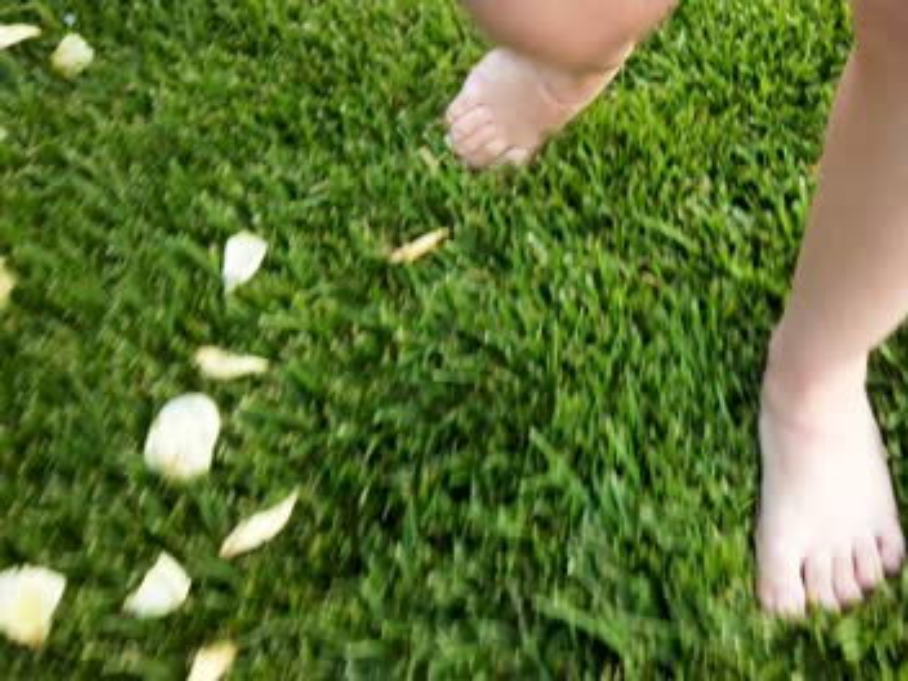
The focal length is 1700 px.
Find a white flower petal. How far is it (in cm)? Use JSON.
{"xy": [184, 437], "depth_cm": 71.9}
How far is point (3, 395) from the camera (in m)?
0.729
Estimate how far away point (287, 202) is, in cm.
81.2
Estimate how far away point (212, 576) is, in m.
0.688
